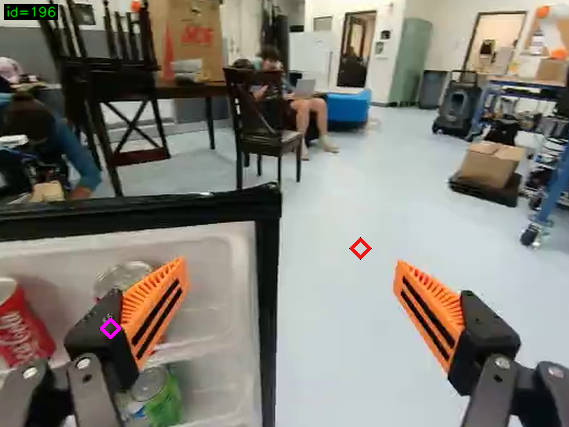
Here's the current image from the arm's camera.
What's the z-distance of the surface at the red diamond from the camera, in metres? Around 1.52 meters.
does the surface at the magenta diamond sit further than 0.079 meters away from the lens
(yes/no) yes
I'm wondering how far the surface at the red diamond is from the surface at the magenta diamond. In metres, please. Estimated: 1.50 meters.
